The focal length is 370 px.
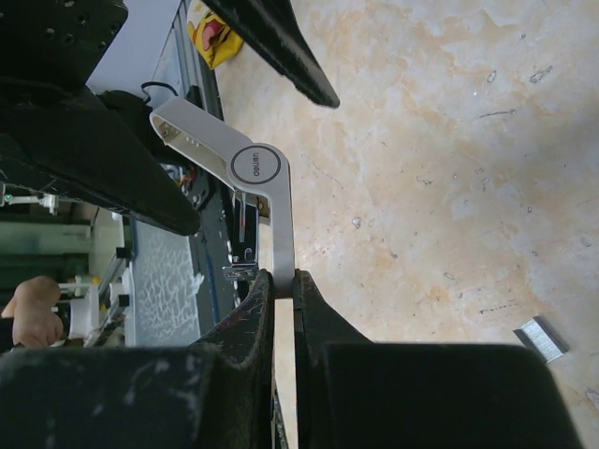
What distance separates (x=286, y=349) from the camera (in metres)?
0.105

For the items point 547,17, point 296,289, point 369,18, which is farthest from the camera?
point 369,18

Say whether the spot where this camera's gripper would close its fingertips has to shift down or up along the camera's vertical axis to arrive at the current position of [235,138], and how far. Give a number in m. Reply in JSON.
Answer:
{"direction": "up", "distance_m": 0.060}

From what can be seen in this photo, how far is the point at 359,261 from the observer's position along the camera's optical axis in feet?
0.916

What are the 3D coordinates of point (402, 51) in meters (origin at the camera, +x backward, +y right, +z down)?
(-0.254, 0.072, -0.122)

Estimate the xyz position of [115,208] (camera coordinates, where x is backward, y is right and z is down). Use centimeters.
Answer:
(-13.3, -6.7, -0.7)

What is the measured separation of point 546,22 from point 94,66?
21.4cm

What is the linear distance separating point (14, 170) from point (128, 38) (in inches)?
28.62

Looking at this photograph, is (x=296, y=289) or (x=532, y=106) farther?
(x=532, y=106)

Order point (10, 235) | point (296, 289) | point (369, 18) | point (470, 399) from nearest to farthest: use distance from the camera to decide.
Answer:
point (470, 399)
point (296, 289)
point (369, 18)
point (10, 235)

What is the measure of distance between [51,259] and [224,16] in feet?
18.126

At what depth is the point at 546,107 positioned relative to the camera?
18.0 cm

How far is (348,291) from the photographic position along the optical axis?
11.31 inches

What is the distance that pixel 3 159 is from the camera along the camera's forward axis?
0.112 meters

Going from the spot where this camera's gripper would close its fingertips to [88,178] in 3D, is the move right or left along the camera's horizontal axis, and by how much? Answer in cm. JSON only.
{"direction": "left", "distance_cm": 6.9}

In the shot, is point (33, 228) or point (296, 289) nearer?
point (296, 289)

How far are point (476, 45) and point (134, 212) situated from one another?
207 mm

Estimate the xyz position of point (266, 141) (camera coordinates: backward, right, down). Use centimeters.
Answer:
(-39.9, -3.6, -9.3)

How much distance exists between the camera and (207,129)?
0.551 feet

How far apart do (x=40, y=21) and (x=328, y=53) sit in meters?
0.243

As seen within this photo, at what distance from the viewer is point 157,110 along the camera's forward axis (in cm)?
17.3

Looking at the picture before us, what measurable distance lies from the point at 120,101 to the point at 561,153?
1.602 feet

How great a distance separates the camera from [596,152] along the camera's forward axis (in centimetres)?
16.3

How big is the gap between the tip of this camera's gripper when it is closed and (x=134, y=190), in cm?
6.9

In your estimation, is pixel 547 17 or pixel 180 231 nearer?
pixel 180 231

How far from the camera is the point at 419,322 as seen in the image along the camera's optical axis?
23.4 centimetres

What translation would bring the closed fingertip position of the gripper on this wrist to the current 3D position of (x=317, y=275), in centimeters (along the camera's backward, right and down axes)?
(-17.0, 2.0, 2.1)
